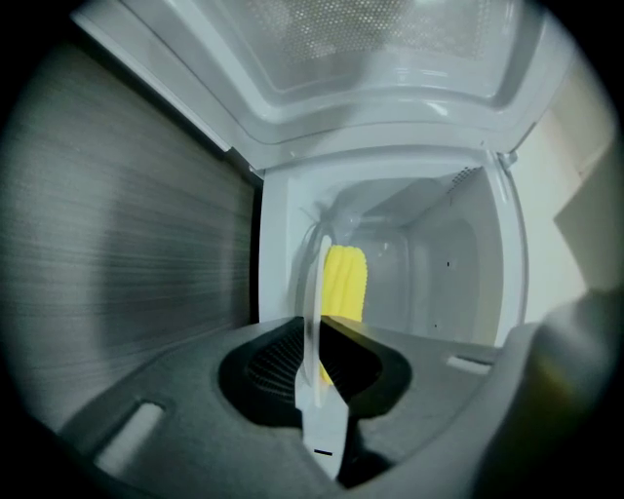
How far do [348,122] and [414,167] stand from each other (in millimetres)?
68

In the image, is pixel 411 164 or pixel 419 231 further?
pixel 419 231

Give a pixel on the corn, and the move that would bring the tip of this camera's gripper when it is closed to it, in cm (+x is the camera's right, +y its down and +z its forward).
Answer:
(344,282), offset (2.3, -2.2, 2.3)

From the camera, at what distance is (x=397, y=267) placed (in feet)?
1.034

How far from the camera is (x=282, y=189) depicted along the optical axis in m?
0.127

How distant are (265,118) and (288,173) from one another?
53mm

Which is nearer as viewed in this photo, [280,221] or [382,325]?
[280,221]

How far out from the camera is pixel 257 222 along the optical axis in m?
0.152

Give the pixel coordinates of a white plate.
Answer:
(313,317)

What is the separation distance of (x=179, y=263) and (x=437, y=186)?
9.43 inches

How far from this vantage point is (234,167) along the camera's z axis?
0.378 feet

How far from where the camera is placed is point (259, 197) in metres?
0.152

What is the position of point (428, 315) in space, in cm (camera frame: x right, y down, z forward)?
(21.7, 12.6, 21.8)

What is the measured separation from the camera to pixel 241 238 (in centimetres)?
12.9

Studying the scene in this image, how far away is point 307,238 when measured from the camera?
0.155 metres

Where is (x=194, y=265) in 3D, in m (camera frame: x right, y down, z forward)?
(-0.081, 0.012, 0.085)

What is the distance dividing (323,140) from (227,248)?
113mm

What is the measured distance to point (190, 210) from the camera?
0.268 feet
